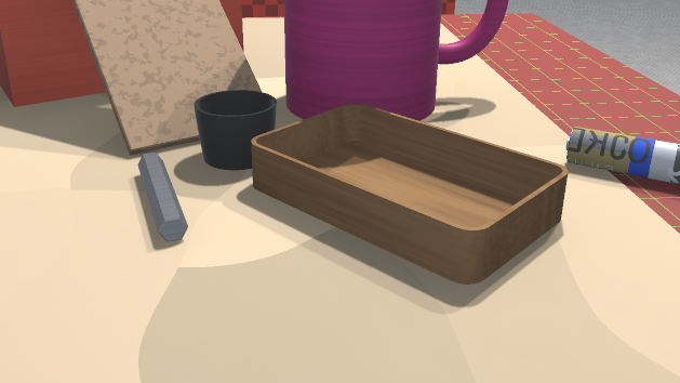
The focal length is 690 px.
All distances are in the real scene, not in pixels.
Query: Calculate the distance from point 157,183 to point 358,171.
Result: about 7.2 centimeters
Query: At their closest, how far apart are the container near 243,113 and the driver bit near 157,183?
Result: about 1.6 centimeters
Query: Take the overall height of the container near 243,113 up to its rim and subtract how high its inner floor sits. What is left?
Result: about 2.0 centimeters
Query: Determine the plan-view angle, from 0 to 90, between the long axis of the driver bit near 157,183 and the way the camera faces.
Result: about 22°
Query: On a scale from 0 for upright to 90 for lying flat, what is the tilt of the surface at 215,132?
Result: about 5°
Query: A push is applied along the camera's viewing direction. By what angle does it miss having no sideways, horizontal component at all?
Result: about 64°
